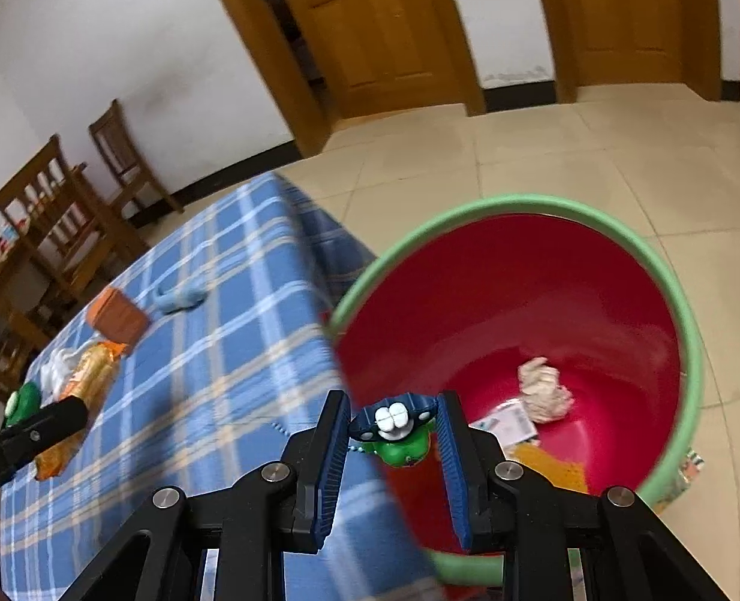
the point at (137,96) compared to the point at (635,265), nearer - the point at (635,265)
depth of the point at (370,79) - 181cm
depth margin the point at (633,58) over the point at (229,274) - 94cm
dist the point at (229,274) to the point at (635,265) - 31cm
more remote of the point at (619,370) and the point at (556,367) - the point at (556,367)
